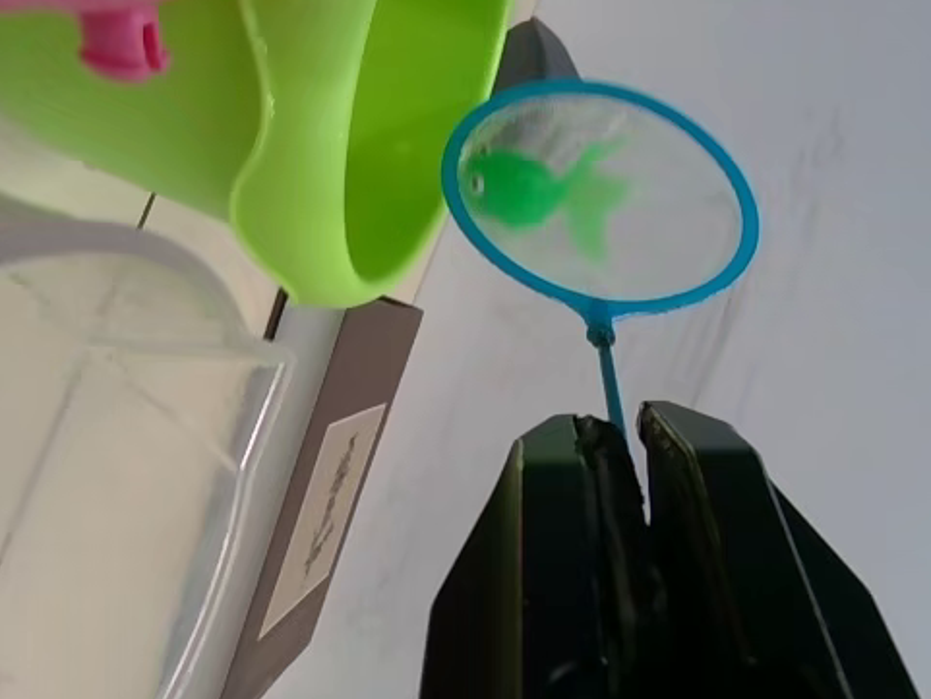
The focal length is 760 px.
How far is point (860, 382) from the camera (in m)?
0.588
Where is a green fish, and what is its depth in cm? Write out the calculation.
Pixel: (511, 188)
Edges: (470, 157), (617, 206)
Apparent span = √((617 - 470)² + (206 - 157)²) = 155 px
True span ≈ 3.6 cm
Depth = focal length × true span / apparent span = 760 × 3.6 / 155 = 17.7 cm
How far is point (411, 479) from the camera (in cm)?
66.0
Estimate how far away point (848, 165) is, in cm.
58.2
